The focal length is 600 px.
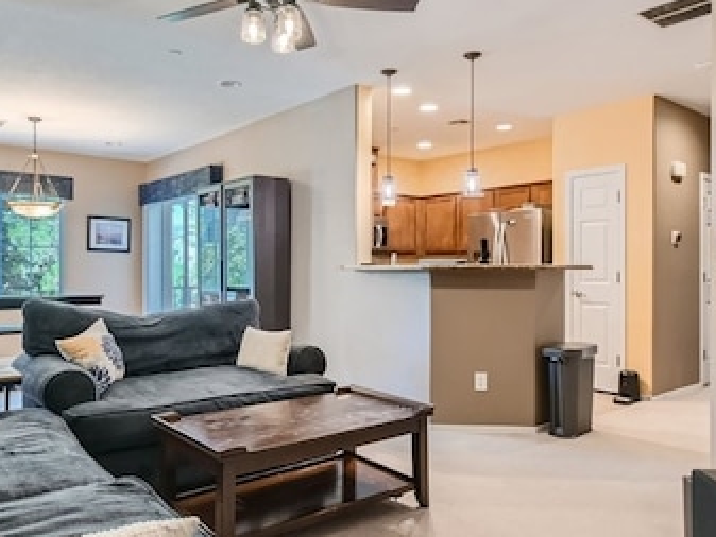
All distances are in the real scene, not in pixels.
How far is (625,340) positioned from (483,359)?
67.8 inches

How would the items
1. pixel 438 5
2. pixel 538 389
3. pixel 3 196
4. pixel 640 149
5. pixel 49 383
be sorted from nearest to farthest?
pixel 49 383, pixel 438 5, pixel 538 389, pixel 640 149, pixel 3 196

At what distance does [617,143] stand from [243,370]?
386 centimetres

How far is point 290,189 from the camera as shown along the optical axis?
5.61 metres

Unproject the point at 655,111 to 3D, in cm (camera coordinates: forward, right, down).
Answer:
(517, 249, -132)

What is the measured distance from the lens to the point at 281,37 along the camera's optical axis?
2549mm

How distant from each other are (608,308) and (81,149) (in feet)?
20.8

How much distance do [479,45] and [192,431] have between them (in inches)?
121

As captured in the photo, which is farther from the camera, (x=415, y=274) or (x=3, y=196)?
(x=3, y=196)

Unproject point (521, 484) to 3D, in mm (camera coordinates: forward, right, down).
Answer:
(3187, 857, 1146)

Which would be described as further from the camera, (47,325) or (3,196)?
(3,196)

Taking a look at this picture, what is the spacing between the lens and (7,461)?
1.95 metres

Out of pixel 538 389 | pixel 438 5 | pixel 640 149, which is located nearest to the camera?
pixel 438 5

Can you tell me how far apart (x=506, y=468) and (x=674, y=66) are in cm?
315

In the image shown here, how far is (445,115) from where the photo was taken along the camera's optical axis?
5900 millimetres

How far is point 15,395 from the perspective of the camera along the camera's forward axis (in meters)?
4.91

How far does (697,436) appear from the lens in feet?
13.4

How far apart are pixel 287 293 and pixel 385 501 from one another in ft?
9.90

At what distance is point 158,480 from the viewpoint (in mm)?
2815

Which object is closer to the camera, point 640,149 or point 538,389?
point 538,389

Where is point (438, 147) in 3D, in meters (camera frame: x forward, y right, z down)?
(7.42, 0.97, -1.48)

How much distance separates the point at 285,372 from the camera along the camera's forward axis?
12.2 feet

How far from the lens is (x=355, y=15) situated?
3.52m
